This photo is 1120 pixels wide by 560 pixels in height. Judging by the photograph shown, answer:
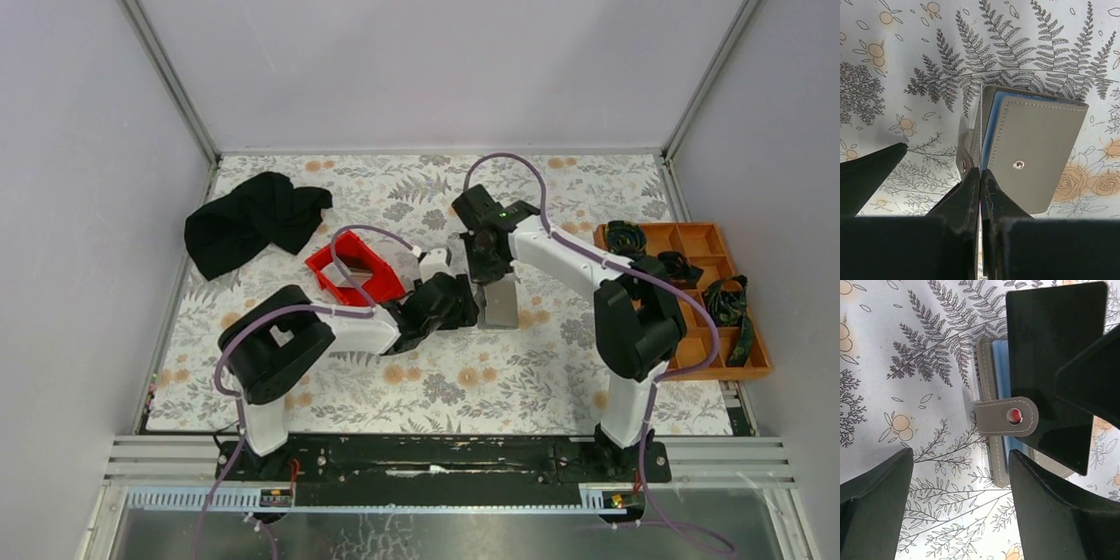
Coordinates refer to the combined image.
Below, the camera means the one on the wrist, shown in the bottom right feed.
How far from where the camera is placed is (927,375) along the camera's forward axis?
15.4 centimetres

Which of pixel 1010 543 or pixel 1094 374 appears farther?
pixel 1010 543

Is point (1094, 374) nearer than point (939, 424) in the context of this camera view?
Yes

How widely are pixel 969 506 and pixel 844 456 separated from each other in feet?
0.283

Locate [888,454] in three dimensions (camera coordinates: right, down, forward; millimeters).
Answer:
(-54, 20, 144)

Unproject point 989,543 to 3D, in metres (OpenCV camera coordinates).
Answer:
(0.006, 0.089, 0.180)

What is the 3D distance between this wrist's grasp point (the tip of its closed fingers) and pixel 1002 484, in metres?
0.047

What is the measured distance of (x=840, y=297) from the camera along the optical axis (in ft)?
0.424

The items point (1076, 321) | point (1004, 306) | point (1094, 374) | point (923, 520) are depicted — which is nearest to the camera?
point (1094, 374)

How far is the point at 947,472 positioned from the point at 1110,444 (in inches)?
6.58

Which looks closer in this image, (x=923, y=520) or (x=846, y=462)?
(x=846, y=462)

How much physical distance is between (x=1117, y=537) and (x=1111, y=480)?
222mm

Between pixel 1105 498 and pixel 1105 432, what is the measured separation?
0.179m

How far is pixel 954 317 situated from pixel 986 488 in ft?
0.386

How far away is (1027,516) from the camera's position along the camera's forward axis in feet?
0.360

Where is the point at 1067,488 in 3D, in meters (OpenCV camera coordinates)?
(0.031, 0.024, 0.090)

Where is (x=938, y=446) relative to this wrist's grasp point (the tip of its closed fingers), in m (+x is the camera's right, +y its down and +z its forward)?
(-0.016, -0.004, 0.010)

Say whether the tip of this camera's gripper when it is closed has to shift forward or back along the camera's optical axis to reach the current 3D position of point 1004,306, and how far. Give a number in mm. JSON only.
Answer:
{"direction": "forward", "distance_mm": 33}

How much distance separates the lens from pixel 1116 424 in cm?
9.1

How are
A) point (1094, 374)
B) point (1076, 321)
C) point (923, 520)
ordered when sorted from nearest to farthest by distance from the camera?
point (1094, 374), point (1076, 321), point (923, 520)

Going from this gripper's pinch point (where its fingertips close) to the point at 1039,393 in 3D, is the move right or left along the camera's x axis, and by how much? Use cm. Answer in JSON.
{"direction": "right", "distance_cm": 4.4}

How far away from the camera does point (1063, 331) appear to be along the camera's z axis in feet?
0.421

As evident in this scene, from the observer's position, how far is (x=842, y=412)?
13.1 cm

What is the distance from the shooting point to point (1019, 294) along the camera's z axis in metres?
0.131

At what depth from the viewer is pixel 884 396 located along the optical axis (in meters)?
0.142

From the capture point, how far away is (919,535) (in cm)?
15.4

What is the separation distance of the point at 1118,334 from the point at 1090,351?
1.2 centimetres
